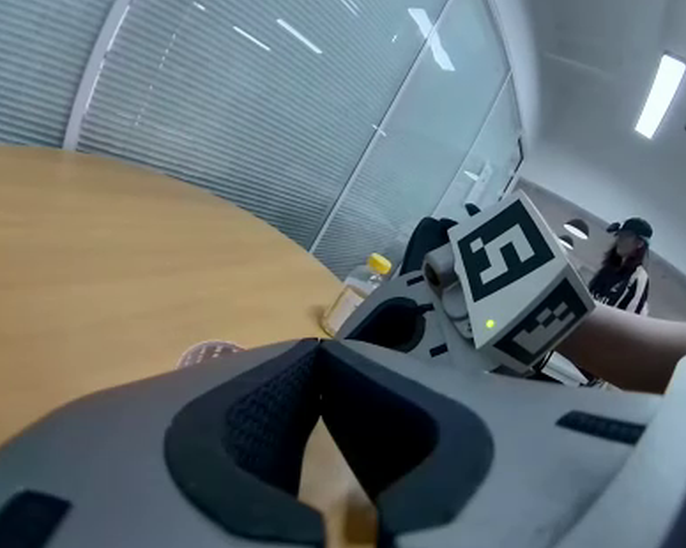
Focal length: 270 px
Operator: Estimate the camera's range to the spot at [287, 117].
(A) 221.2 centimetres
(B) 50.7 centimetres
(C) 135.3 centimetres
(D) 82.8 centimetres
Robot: D
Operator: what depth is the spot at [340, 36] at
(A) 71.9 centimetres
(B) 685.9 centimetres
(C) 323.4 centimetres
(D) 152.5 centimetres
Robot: A
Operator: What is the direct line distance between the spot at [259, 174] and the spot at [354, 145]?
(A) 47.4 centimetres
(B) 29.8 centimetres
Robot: A
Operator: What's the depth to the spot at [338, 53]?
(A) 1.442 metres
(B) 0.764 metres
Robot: B
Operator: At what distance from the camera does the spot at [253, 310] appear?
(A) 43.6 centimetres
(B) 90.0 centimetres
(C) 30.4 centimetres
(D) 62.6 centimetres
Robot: A
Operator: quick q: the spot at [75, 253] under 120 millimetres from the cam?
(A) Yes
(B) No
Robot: B
